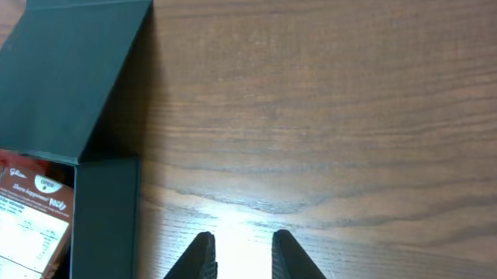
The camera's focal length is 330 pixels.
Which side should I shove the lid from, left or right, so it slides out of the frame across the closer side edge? right
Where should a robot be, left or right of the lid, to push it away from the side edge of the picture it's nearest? left
